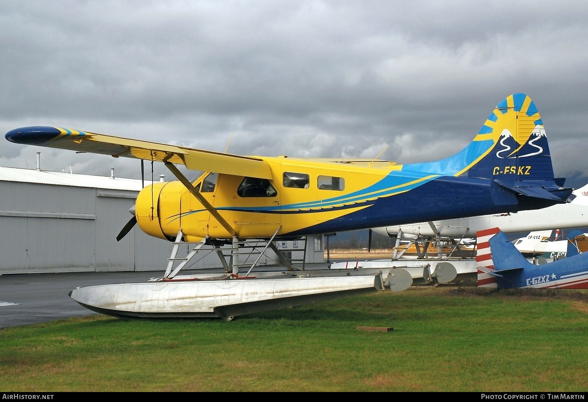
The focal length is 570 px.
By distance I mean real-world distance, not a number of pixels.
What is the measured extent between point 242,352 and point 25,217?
27.1 m

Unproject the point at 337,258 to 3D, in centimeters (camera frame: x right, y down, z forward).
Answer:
(534, 709, 7056)

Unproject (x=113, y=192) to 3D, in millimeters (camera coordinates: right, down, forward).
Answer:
(-11134, -547, 35375)

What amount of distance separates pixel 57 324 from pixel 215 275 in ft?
12.1

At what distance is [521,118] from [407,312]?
512 centimetres

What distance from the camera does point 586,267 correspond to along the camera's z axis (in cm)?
1320

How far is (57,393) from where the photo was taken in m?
5.48

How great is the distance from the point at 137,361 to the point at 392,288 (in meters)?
4.49

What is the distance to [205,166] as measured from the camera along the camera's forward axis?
1106 cm

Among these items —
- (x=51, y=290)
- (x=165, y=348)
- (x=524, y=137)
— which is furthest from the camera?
(x=51, y=290)

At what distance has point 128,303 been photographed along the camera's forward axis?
35.2 ft

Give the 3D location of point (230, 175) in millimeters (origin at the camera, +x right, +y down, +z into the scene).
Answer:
(-1354, -534, 12180)

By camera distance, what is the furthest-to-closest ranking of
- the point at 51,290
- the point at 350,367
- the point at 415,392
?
the point at 51,290
the point at 350,367
the point at 415,392

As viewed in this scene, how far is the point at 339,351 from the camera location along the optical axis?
765 centimetres

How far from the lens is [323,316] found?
1124cm

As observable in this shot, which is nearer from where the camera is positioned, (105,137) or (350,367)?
(350,367)

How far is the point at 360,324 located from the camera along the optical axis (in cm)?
1017

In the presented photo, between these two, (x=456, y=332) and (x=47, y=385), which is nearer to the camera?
(x=47, y=385)

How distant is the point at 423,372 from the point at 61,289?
1681 centimetres

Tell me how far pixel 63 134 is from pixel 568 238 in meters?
33.2

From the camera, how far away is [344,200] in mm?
11484

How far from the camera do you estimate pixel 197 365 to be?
690 cm

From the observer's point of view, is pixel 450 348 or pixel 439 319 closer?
pixel 450 348
